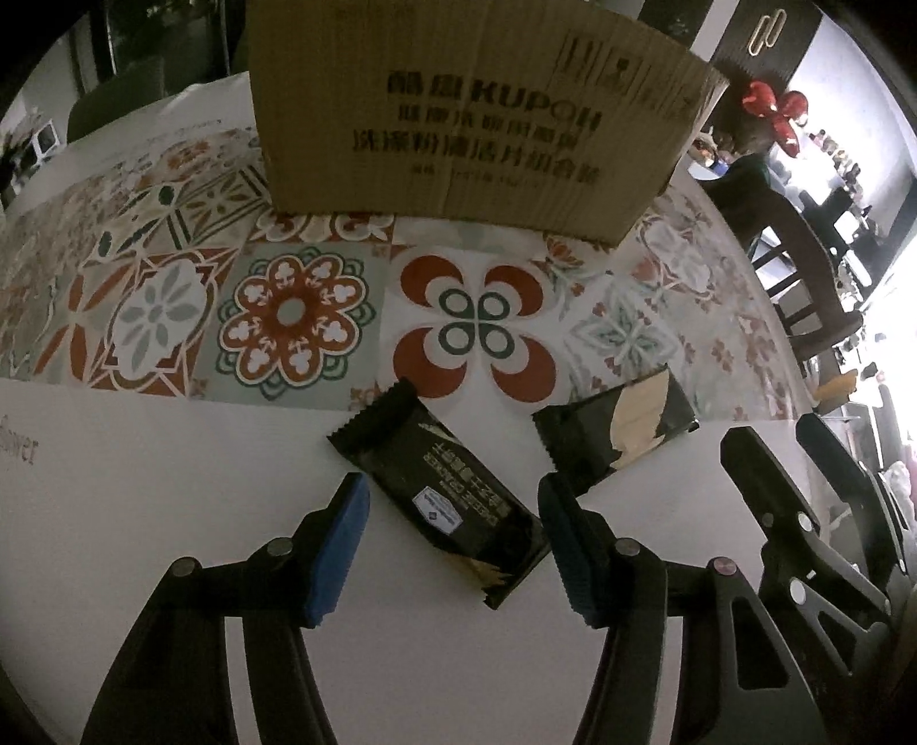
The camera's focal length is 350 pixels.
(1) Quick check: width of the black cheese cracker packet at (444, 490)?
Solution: 34 millimeters
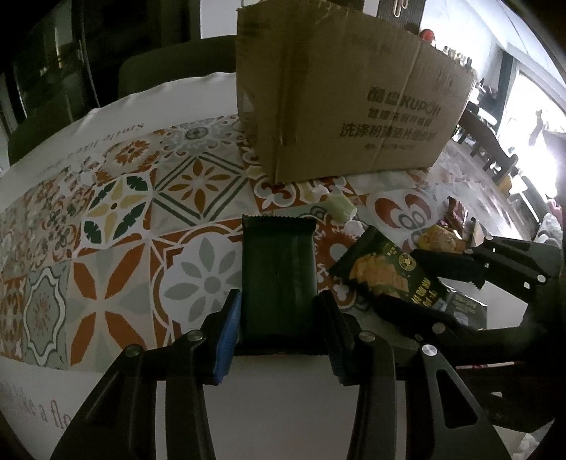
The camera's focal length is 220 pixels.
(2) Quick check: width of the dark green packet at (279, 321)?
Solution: 44 millimeters
